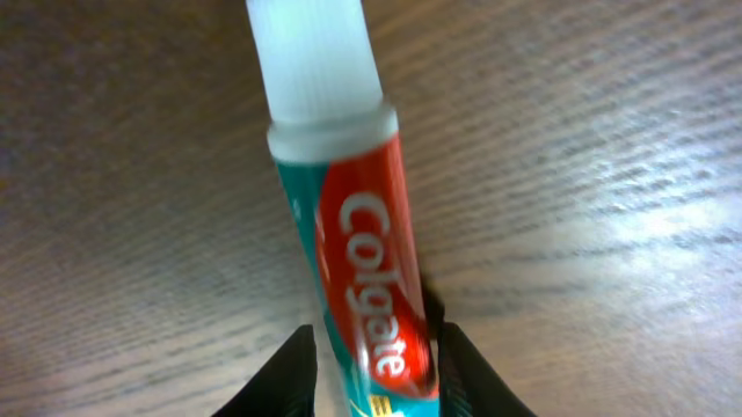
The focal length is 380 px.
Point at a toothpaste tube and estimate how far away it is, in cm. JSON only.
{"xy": [333, 137], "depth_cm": 6.3}
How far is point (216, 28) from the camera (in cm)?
7.0
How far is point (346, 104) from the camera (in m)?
0.064
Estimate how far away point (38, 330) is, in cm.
12.1
